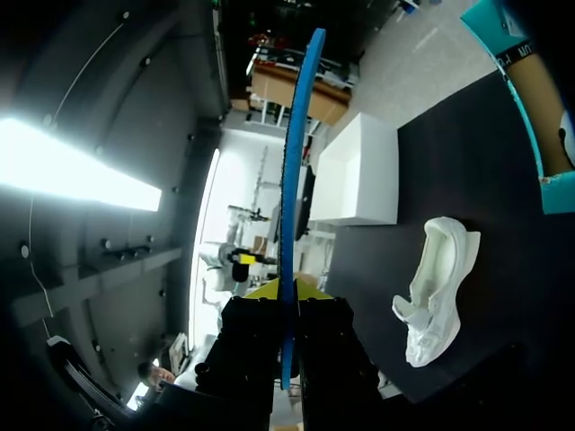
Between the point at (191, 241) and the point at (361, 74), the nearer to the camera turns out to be the point at (361, 74).
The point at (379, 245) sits 0.52 metres from the camera.
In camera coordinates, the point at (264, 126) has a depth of 4.87 metres.
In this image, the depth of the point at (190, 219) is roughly 4.60 metres.
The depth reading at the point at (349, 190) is 0.76 metres.
